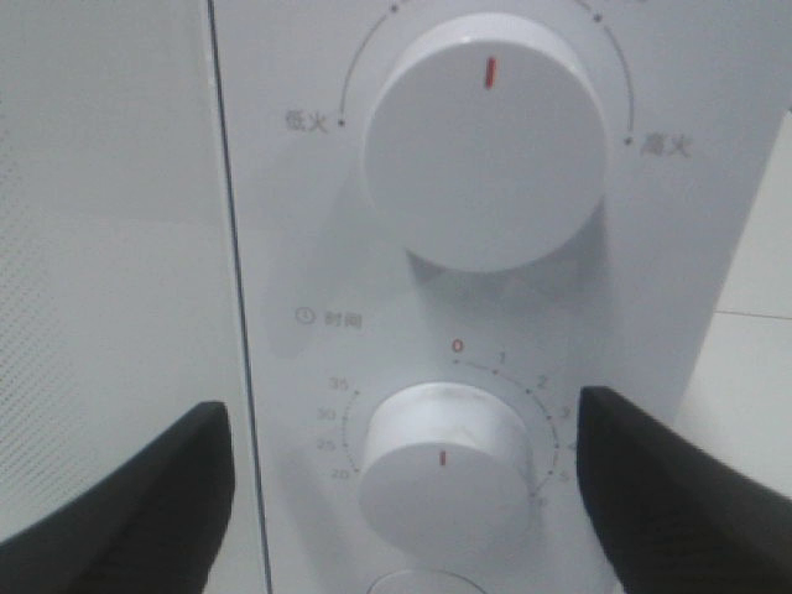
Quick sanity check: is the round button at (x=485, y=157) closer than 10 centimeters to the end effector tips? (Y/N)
Y
